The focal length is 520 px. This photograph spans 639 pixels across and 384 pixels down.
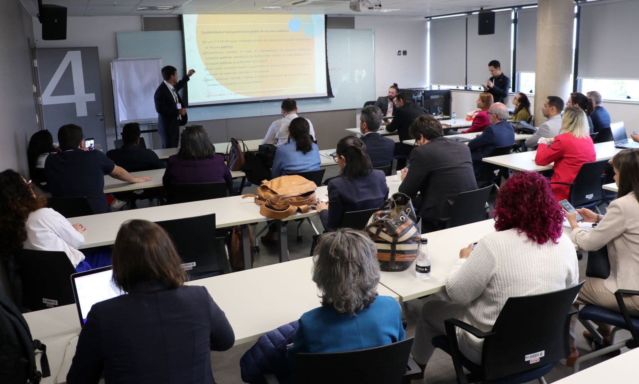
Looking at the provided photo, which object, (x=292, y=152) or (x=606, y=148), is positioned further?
(x=606, y=148)

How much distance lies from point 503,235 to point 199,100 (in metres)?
8.26

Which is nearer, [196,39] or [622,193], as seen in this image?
[622,193]

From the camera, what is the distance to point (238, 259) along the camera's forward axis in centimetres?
385

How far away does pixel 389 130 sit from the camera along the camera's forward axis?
24.8 feet

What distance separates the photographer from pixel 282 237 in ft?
12.9

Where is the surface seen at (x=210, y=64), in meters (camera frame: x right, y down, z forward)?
(-2.01, -2.36, 9.56)

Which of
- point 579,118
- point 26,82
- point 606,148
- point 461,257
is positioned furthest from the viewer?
point 26,82

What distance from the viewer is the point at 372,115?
17.1ft

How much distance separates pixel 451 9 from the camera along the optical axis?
10.4 metres

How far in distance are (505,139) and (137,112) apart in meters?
6.19

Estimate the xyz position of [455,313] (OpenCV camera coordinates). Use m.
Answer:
(0.65, 0.58, 2.47)

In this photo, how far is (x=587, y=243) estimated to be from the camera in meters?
2.73

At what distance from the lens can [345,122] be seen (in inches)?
440

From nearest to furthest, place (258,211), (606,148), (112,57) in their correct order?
(258,211) < (606,148) < (112,57)

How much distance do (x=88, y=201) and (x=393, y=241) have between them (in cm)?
252

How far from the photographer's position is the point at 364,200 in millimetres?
3516

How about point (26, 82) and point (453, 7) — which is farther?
point (453, 7)

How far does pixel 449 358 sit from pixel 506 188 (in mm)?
1273

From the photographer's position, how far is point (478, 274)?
2.20 metres

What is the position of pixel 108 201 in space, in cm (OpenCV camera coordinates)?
(-202, 9, 496)

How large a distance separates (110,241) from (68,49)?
6652 millimetres

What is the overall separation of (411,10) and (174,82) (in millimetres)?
5087
